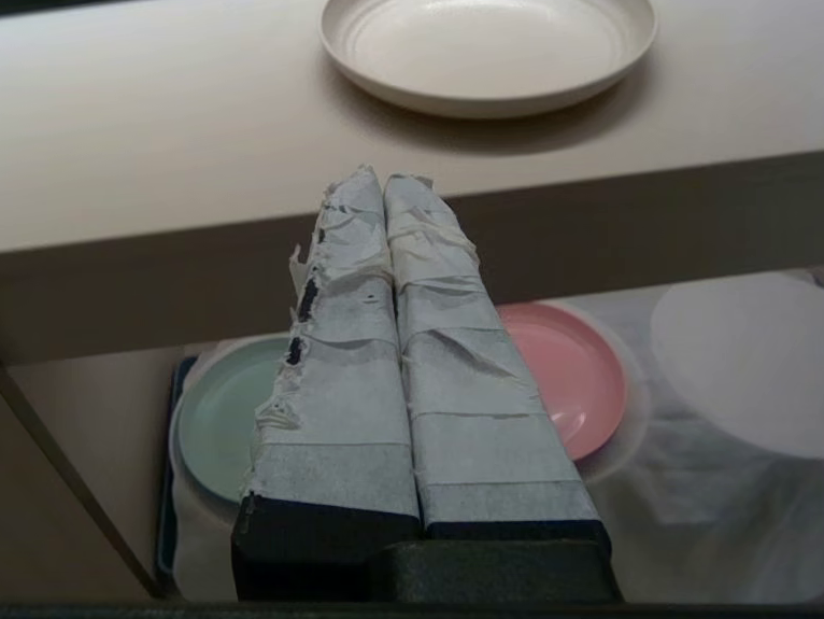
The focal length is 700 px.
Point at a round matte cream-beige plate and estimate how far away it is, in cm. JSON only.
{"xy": [482, 30], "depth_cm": 45.1}
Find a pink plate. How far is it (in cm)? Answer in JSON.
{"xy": [564, 348], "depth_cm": 74.7}
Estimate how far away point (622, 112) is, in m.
0.378
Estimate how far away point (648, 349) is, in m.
0.755
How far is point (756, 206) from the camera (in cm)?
36.6
